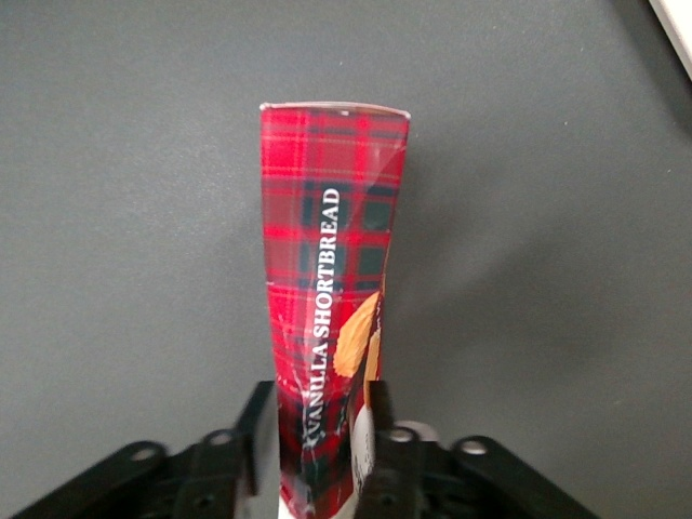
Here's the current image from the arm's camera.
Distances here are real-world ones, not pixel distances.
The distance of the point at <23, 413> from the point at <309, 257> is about 23.2 centimetres.
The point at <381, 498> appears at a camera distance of 8.4 centimetres.
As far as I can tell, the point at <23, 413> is 23.7 centimetres from the camera.
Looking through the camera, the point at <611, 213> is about 22.0 centimetres away.
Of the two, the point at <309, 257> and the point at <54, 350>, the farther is the point at <54, 350>.
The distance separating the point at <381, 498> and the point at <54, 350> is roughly 22.4 centimetres.
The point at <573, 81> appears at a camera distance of 20.9 centimetres.
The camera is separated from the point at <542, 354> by 23.3 centimetres.
